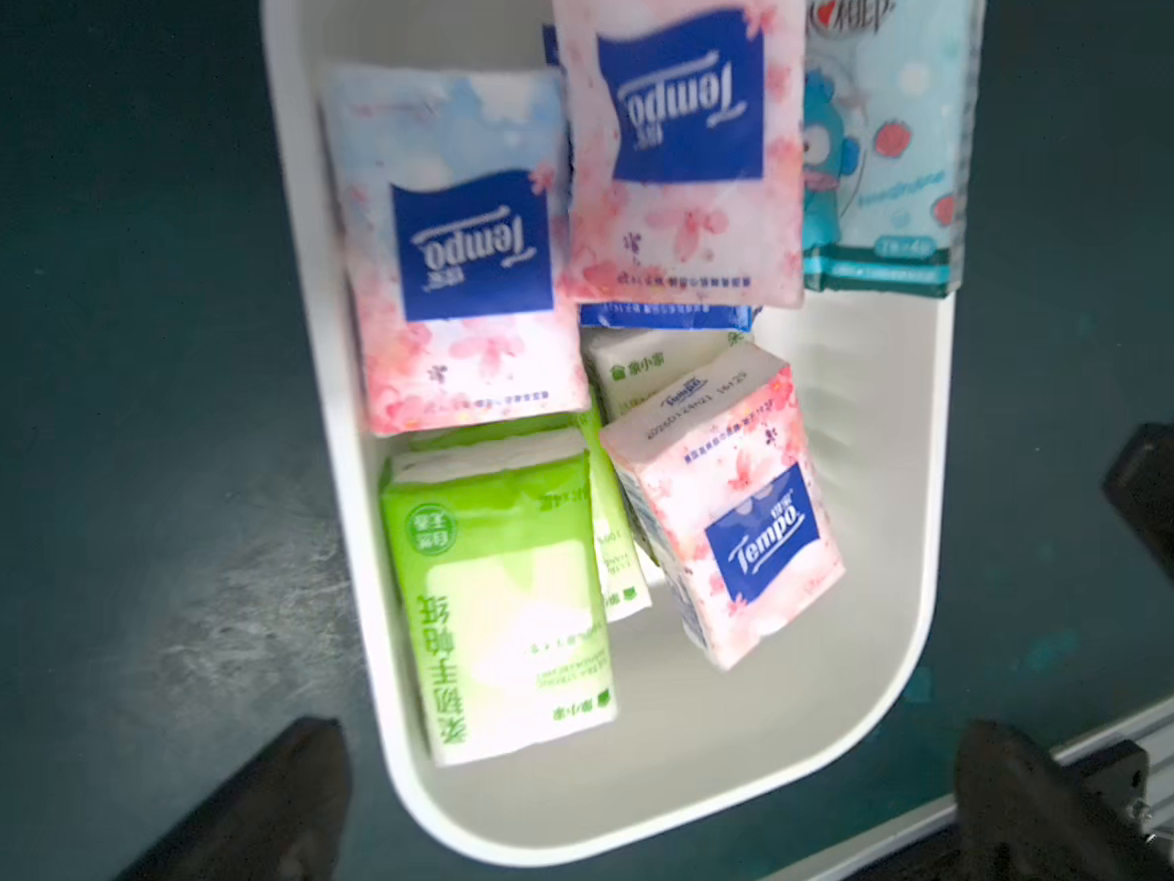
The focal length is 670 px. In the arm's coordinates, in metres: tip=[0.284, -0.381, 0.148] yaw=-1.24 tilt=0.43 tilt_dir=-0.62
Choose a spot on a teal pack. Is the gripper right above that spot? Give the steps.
Teal pack: at (891, 121)
Spot straight below the gripper: (548, 538)
Gap right in the picture ≈ 0.077 m
Gap up in the picture ≈ 0.091 m
Picture right, in the arm's axes = (cos(yaw), sin(yaw)) = (cos(-1.24), sin(-1.24)) = (0.325, -0.946)
Picture up, in the arm's axes = (-sin(yaw), cos(yaw)) = (0.946, 0.325)
Move = gap right × picture right + gap up × picture up = 0.077 × (0.325, -0.946) + 0.091 × (0.946, 0.325) = (0.111, -0.043) m
New position = tip + move = (0.284, -0.381) + (0.111, -0.043) = (0.395, -0.424) m
Length of the move = √(0.111² + (-0.043)²) = 0.119 m
Lined up (within 0.02 m)? 0.119 ≥ 0.02, so no
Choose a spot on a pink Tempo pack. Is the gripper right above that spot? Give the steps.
Pink Tempo pack: at (675, 99)
Spot straight below the gripper: (548, 538)
Gap right in the picture ≈ 0.023 m
Gap up in the picture ≈ 0.092 m
Picture right, in the arm's axes = (cos(yaw), sin(yaw)) = (cos(-1.24), sin(-1.24)) = (0.325, -0.946)
Picture up, in the arm's axes = (-sin(yaw), cos(yaw)) = (0.946, 0.325)
Move = gap right × picture right + gap up × picture up = 0.023 × (0.325, -0.946) + 0.092 × (0.946, 0.325) = (0.095, 0.008) m
New position = tip + move = (0.284, -0.381) + (0.095, 0.008) = (0.379, -0.373) m
Length of the move = √(0.095² + 0.008²) = 0.095 m
Lined up (within 0.02 m)? 0.095 ≥ 0.02, so no
